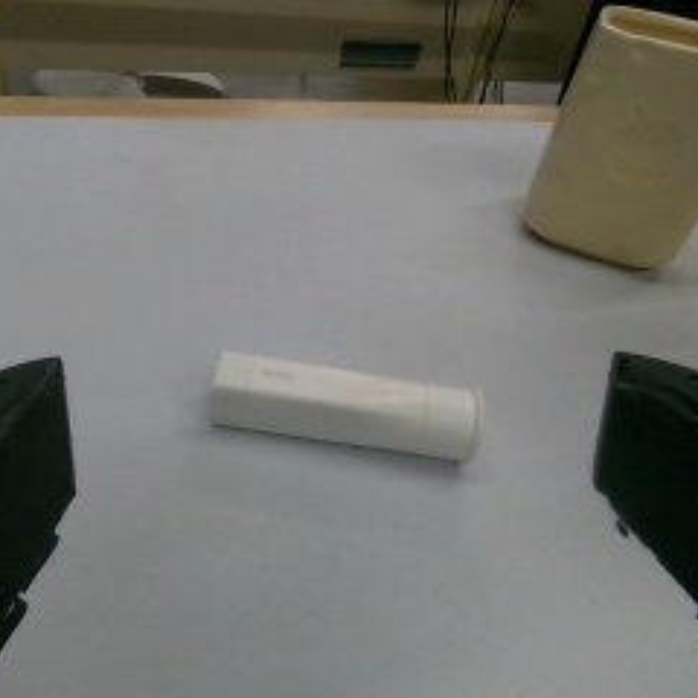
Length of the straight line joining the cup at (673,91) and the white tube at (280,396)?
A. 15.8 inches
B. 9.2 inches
B
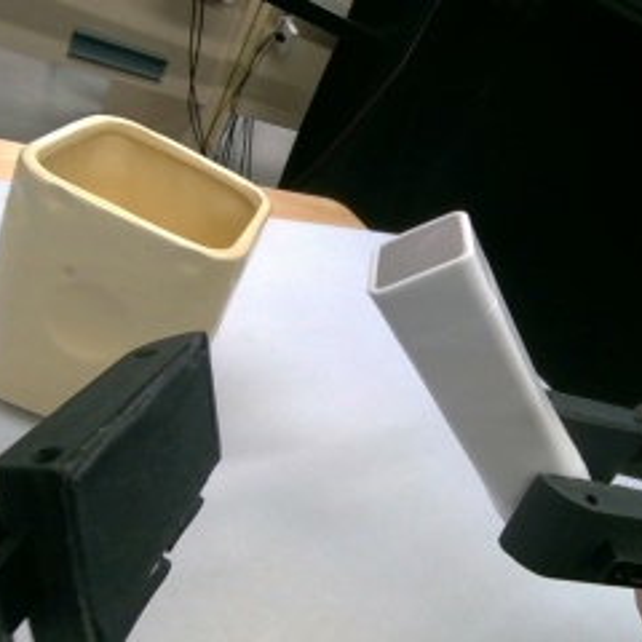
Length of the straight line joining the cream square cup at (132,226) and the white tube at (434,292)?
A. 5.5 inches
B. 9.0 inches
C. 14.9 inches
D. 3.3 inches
A
